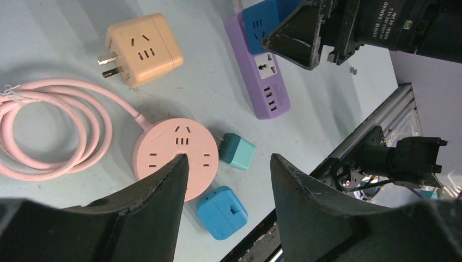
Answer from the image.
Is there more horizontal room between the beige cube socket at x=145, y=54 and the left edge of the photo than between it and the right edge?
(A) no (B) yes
A

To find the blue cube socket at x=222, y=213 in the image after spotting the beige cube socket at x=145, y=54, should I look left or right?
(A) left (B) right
B

